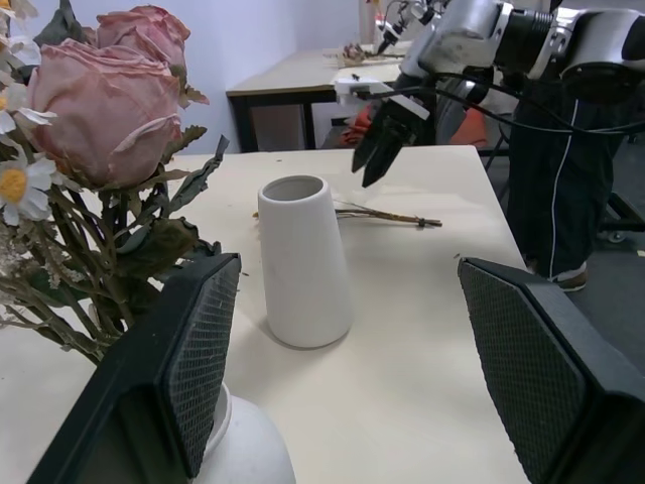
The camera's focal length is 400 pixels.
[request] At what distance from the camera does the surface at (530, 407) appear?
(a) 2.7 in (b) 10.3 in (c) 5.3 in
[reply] a
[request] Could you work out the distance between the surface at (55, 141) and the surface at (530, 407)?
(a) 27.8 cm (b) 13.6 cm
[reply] b
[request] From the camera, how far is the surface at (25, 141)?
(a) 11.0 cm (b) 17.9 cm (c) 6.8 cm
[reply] a
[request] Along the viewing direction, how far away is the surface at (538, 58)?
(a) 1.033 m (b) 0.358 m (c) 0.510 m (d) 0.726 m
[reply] b
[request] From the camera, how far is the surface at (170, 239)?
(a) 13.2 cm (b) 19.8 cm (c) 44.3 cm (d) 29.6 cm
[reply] a
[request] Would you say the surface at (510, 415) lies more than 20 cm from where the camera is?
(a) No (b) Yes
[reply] a
